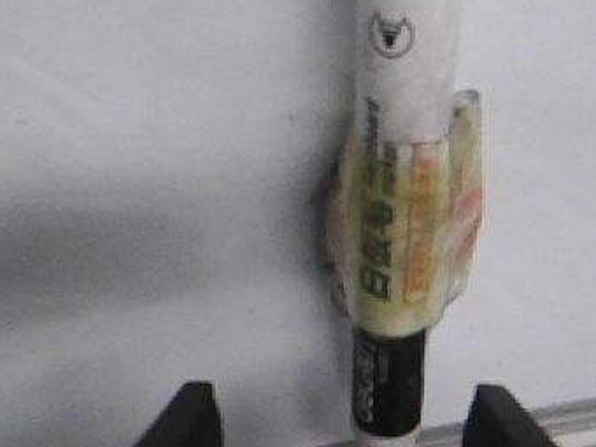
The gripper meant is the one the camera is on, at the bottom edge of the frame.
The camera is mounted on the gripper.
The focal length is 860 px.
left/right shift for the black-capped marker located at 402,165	right: 0.4 inches
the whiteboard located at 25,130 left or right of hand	left
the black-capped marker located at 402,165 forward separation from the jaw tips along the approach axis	1.2 inches
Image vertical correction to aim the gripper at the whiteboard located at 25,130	up
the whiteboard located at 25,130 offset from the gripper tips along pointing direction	2.0 inches
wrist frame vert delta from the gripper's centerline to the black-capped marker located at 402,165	up: 1.2 inches
